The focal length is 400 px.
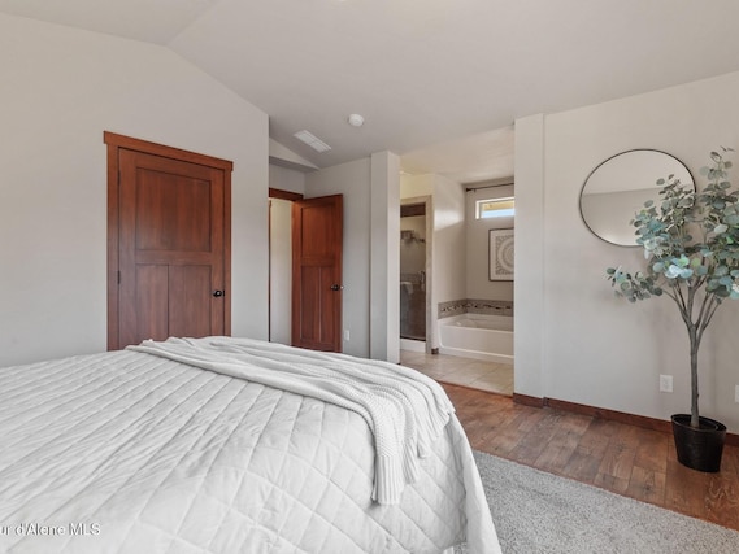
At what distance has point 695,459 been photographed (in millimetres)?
2124

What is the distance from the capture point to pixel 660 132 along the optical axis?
105 inches

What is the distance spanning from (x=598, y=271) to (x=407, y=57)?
6.85ft

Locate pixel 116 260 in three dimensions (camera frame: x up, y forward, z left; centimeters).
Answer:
(12, 298, 184)

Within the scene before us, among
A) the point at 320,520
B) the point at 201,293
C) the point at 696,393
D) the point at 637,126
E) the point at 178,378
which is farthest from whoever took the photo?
the point at 201,293

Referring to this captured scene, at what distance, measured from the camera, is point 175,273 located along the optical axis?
130 inches

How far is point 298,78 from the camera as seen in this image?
3.26 metres

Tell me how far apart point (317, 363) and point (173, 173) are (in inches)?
97.5

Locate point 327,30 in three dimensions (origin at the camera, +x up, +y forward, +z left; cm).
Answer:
(167, 271, 28)

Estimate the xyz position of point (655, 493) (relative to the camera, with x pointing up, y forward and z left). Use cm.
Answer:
(-106, 190, -140)

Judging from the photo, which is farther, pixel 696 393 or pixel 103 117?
pixel 103 117

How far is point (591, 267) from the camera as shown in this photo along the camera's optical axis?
2937 millimetres

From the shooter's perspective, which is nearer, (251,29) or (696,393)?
(696,393)

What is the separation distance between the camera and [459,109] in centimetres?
326

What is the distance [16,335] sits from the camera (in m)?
2.57

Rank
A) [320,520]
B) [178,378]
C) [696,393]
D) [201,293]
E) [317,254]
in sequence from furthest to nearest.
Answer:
[317,254] → [201,293] → [696,393] → [178,378] → [320,520]

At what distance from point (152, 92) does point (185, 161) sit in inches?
21.0

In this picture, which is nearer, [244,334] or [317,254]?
[244,334]

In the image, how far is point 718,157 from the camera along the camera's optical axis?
2252 mm

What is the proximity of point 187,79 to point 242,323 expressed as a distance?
2097 millimetres

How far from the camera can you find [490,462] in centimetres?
223

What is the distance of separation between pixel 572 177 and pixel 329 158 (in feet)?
8.53

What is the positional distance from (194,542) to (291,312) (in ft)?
14.7
